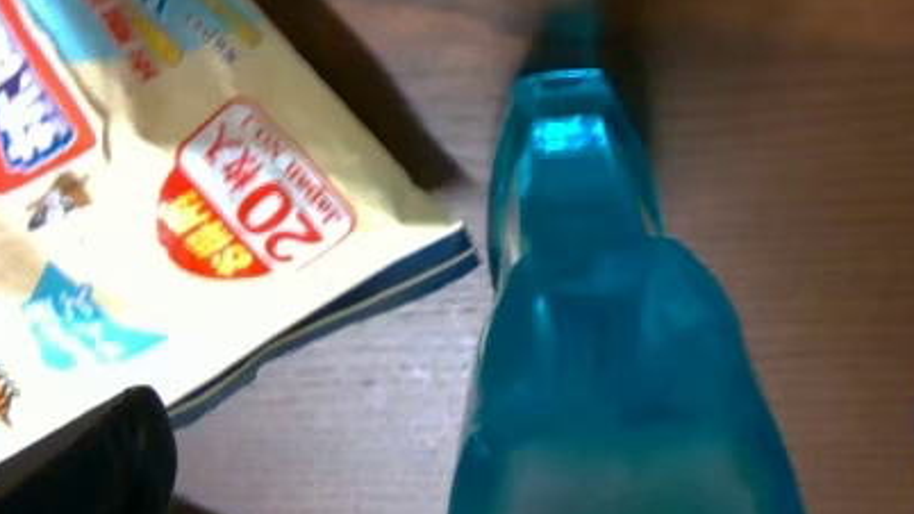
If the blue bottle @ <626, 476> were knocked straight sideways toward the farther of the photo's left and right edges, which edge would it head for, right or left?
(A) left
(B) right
A
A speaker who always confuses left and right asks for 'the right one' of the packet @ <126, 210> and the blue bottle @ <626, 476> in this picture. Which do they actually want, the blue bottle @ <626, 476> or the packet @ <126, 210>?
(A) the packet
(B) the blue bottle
A
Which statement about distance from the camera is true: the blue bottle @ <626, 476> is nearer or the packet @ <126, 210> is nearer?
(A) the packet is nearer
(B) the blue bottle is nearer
B
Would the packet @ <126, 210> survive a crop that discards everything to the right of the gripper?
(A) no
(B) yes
B
